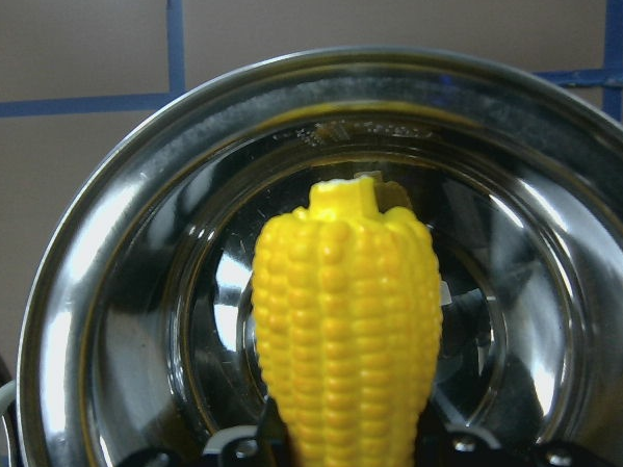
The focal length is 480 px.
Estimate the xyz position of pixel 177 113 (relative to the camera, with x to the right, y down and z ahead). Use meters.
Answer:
(-0.045, -0.040, 0.161)

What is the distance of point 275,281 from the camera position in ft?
0.42

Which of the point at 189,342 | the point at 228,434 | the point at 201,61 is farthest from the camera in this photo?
the point at 201,61

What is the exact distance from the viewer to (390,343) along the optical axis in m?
0.12

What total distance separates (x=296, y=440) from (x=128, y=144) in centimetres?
10.9

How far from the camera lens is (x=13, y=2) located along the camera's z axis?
11.75 inches

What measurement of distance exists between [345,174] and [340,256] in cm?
8.6

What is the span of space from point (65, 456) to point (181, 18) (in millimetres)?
236

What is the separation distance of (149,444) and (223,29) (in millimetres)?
224

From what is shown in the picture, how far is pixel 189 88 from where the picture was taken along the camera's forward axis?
0.943 feet

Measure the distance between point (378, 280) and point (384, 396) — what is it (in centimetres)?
3.0

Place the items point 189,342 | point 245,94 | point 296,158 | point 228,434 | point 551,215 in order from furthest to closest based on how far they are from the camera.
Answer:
point 189,342, point 296,158, point 551,215, point 245,94, point 228,434

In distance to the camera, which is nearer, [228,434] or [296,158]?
[228,434]

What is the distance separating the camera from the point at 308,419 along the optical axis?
0.13 m

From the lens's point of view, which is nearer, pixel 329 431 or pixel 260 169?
pixel 329 431

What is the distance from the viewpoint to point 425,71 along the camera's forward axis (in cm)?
14.8

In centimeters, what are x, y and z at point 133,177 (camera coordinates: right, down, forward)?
(-6.2, -1.9, 16.6)

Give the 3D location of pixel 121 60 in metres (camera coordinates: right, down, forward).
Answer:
(-0.116, -0.105, 0.292)

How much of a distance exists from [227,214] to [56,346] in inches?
3.56

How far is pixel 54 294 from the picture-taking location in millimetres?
167

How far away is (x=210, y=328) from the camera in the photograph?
0.802 feet

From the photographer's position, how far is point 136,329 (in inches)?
8.07

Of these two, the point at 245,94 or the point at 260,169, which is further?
the point at 260,169
